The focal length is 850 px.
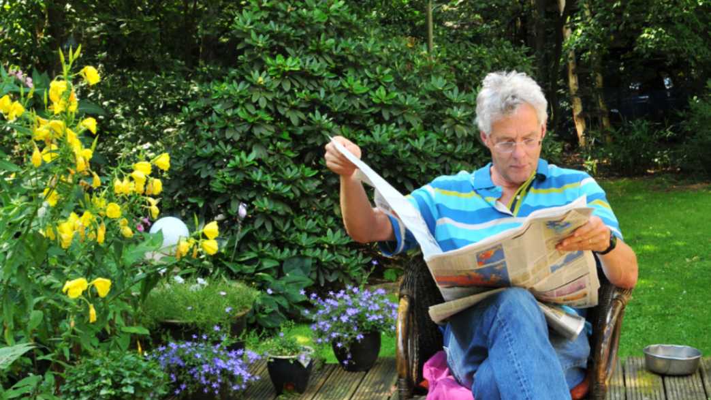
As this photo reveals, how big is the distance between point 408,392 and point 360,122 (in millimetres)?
2895

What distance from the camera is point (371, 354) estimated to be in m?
3.53

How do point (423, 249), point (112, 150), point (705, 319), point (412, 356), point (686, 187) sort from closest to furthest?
point (423, 249)
point (412, 356)
point (705, 319)
point (112, 150)
point (686, 187)

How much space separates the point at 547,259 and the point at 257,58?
3.32 metres

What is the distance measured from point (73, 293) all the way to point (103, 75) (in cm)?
467

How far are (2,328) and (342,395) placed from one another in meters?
1.31

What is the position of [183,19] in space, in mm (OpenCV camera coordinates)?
(-1388, -1456, 6867)

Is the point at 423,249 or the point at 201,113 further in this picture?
the point at 201,113

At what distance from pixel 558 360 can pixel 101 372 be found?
1454 millimetres

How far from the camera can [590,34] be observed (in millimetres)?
9961

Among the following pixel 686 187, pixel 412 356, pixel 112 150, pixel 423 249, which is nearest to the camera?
pixel 423 249

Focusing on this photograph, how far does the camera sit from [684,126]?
10.3 m

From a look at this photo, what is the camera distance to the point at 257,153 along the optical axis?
15.4 feet

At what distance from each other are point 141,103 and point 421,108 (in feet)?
6.91

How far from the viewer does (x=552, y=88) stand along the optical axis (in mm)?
10758

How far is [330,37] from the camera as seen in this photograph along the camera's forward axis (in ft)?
17.2

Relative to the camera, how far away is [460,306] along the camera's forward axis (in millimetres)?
2191

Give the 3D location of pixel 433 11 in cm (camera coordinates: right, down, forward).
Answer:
(73, -176, 795)

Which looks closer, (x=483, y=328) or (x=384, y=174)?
(x=483, y=328)

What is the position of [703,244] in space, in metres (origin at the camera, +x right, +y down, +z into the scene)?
(2.66, 0.34, 6.49)

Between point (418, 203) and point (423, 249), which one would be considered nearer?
point (423, 249)

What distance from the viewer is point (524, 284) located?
2119 mm

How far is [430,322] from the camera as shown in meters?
2.52
